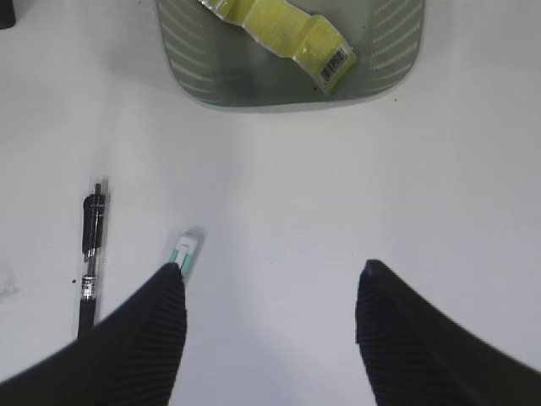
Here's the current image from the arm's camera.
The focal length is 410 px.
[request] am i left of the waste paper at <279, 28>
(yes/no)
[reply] Yes
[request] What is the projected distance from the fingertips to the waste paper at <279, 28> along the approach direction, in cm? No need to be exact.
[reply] I'd say 24 cm.
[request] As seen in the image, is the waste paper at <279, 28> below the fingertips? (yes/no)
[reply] No.
